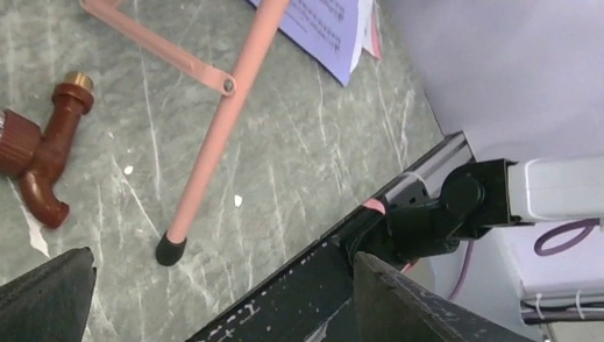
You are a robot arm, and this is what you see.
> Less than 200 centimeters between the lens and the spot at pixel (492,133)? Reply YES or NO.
YES.
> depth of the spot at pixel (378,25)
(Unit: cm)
71.7 centimeters.
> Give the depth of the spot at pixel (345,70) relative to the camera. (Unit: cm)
61.4 centimeters.
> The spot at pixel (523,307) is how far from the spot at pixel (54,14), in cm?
76.9 centimeters.
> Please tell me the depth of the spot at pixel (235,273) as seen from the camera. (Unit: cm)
41.5 centimeters.
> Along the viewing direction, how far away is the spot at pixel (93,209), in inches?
13.3 inches.
